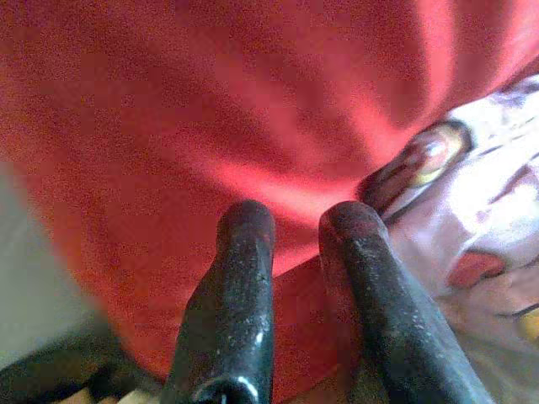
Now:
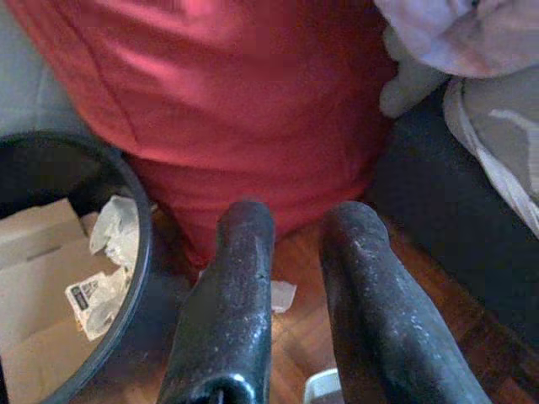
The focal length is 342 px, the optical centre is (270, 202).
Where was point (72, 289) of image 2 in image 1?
out of view
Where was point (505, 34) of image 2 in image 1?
[464, 325]
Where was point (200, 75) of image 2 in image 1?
hidden
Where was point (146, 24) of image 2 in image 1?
hidden
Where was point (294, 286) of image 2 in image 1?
out of view
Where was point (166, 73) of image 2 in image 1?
hidden
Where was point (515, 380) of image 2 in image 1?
out of view
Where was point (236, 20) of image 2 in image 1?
hidden
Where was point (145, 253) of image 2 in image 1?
out of view
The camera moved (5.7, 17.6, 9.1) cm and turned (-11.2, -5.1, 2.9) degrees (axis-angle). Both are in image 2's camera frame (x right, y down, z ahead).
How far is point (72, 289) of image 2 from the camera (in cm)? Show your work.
Same point in image 1: out of view, so can't triangulate
Estimated depth ≈ 44.7 cm
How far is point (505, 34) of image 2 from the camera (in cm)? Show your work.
Same point in image 1: (464, 325)
Lens distortion: small
Without the rotation = (464, 325) rotated by (11.2, 5.1, -2.9) degrees = (500, 248)
Shift in y = 248 - 34 = 214 px
Pixels from centre = 248 - 202 = 46 px
Depth = (focal length · move down - pixels from centre · move ahead) / shift = (342 · 17.6 - 46 · 9.1) / 214 = (6019.2 - 418.6) / 214 = 5600.6 / 214 = 26.2 cm
